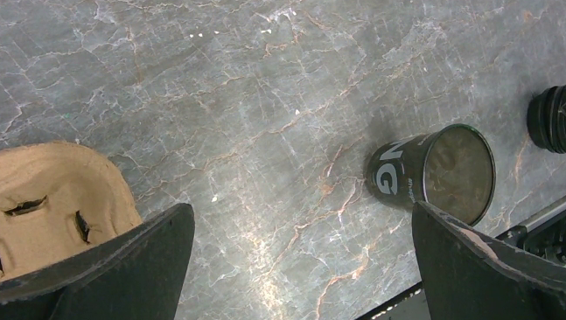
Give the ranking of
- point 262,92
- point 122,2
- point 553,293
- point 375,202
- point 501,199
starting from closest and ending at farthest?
1. point 553,293
2. point 122,2
3. point 262,92
4. point 375,202
5. point 501,199

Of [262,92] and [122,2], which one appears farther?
[262,92]

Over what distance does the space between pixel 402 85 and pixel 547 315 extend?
0.36 meters

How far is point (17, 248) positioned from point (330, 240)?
24.0 cm

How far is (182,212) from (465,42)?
42.6cm

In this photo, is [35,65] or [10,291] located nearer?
[10,291]

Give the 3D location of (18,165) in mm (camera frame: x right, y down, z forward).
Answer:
(-128, 3, 189)

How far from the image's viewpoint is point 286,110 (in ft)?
1.11

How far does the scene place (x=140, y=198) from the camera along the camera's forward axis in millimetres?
289

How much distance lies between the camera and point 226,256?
12.46 inches

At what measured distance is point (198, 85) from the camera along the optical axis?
307 mm

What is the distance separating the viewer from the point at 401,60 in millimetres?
396

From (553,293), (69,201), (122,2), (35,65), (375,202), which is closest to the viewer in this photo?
(553,293)

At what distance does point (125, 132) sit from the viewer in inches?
11.23

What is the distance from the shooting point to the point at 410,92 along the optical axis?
0.40 meters

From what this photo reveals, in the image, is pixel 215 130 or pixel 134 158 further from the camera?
pixel 215 130

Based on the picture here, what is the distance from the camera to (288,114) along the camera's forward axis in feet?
1.12

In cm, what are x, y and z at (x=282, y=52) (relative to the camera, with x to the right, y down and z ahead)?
(0.0, -9.5, 33.8)

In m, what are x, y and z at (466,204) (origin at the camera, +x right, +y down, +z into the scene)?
(0.155, 0.037, 0.309)

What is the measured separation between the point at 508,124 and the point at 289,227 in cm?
33.4

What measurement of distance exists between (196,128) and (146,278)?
8.34 inches

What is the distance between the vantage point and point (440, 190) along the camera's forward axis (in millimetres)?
298
